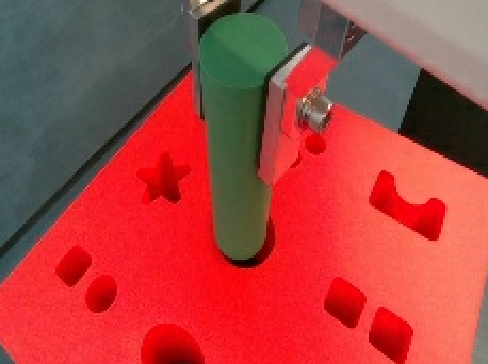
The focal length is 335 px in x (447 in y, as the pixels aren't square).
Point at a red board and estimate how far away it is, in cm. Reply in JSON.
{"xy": [107, 224], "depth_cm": 21.3}
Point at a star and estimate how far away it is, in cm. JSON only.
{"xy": [165, 182], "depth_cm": 24.9}
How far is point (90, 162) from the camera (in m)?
0.307
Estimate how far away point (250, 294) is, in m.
0.184
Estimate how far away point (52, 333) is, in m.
0.181
